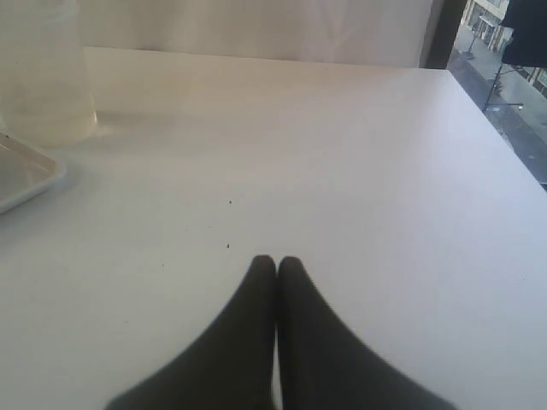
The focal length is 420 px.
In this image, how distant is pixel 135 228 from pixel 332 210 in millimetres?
176

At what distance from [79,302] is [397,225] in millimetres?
262

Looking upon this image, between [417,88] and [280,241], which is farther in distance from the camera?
[417,88]

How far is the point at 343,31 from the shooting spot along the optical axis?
2.219 feet

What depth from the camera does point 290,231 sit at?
364 mm

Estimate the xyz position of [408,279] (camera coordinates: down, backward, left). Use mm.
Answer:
(71, -324, -105)

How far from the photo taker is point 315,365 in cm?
6.8

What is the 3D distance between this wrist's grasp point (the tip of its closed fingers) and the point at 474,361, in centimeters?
21.1

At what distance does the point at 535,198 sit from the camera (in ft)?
1.358

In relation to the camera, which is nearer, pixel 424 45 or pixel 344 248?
pixel 344 248

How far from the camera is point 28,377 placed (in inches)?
9.91

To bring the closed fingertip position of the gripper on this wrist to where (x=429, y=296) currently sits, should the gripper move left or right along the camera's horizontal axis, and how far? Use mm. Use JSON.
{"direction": "right", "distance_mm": 114}

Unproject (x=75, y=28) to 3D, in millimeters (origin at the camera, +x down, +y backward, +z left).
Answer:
(-164, -441, 204)

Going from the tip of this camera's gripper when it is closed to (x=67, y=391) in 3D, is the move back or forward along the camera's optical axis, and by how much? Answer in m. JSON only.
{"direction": "forward", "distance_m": 0.126}

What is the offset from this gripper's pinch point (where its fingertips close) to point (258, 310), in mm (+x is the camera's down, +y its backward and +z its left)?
(-8, 33, 4)

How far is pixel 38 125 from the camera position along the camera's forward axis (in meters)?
0.452

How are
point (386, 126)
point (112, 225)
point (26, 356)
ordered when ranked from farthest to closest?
point (386, 126) → point (112, 225) → point (26, 356)

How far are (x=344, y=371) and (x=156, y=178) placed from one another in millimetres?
378

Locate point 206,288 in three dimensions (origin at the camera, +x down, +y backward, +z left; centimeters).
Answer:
(7.5, -31.1, 4.8)

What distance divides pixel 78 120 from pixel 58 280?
0.224 meters

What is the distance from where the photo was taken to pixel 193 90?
0.599 m

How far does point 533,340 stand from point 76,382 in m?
0.292

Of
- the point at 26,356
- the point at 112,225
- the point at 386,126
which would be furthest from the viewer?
the point at 386,126

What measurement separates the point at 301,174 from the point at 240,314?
354mm

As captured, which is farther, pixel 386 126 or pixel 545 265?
pixel 386 126

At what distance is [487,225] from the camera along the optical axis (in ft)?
1.245

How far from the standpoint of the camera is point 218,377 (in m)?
0.063
